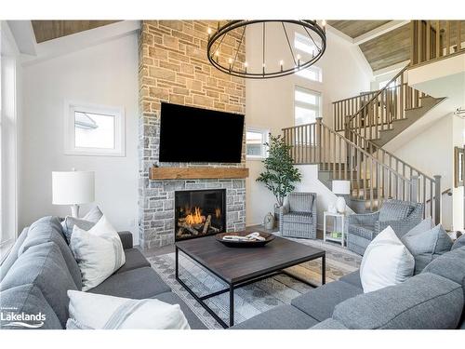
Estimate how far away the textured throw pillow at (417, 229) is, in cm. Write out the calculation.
Edge pixels: (403, 237), (432, 221)
Actual size ≈ 27.5 cm
Size in pixels = sqrt((432 - 403)^2 + (237 - 221)^2) = 33 px
Focal length ≈ 240 px
Distance from the camera = focal length * actual size / size in pixels = 240 * 27.5 / 33 = 200.0 cm
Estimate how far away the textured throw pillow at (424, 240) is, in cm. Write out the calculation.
Edge pixels: (409, 250), (449, 235)
Actual size ≈ 28.7 cm
Size in pixels = sqrt((449 - 409)^2 + (250 - 235)^2) = 43 px
Distance from the camera = focal length * actual size / size in pixels = 240 * 28.7 / 43 = 160.2 cm
